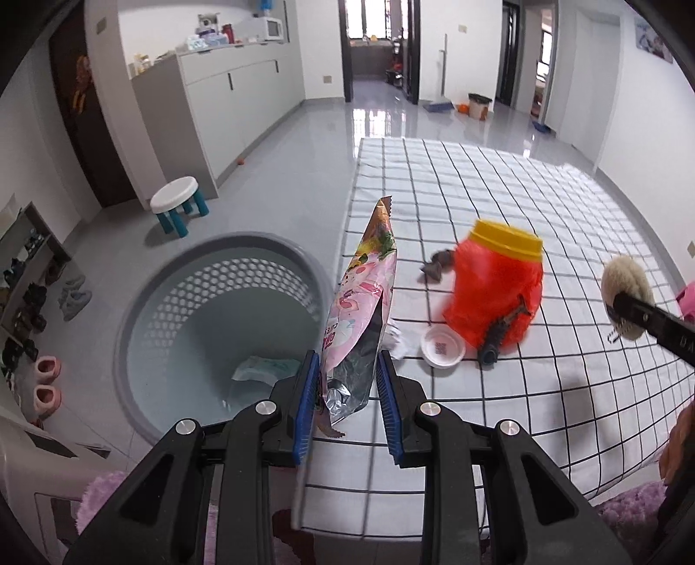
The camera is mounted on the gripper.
**How far into the scene is the grey basket at (209, 278), counting from the camera in cm? Tell me briefly.**
From where the picture was taken, the grey basket at (209, 278) is about 33.8 centimetres away.

**What's the z-distance of point (359, 270) from the camera in cm? Tell me briefly.**
The distance from the camera to point (359, 270) is 13.7 centimetres.

**If I drew a straight line from the grey basket at (209, 278) to point (146, 208), how long would it be in cm? Tell me briefly.**
From the grey basket at (209, 278) to point (146, 208) it is 155.4 centimetres.

**Guess how far point (275, 476) is from the lens. Measure in cm. Tell me briefly.**
The range from the camera to point (275, 476) is 49.5 centimetres.

